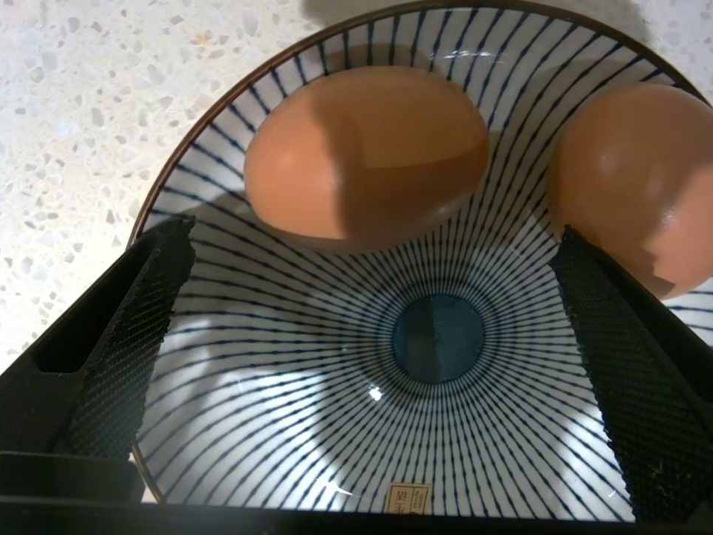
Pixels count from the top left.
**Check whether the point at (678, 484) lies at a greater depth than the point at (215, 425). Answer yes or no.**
No.

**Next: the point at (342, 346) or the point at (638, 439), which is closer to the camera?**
The point at (638, 439).

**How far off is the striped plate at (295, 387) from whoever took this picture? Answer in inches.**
~6.1 in.

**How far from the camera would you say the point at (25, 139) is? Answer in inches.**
~5.2 in.

